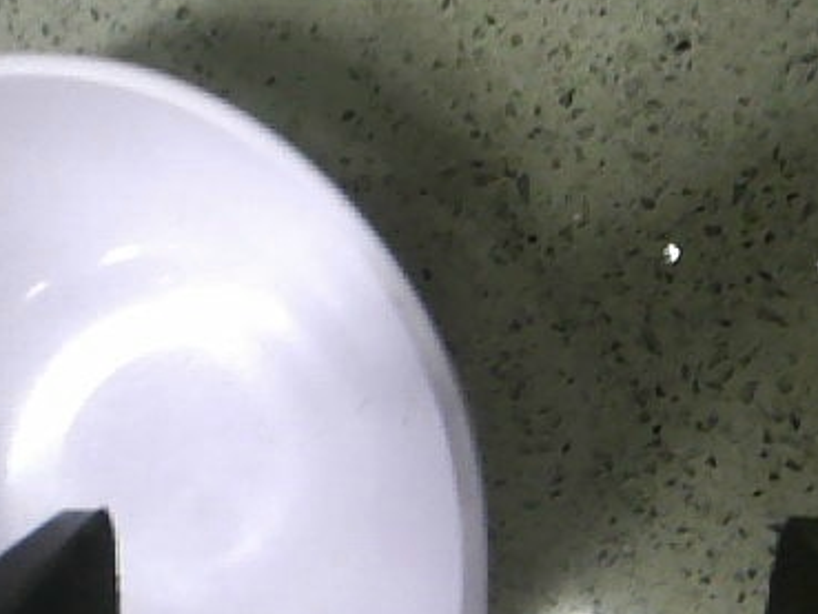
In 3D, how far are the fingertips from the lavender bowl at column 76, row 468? Distance from the fingertips to the lavender bowl at column 76, row 468: 106 millimeters.
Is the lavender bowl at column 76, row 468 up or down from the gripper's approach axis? Move the gripper down.
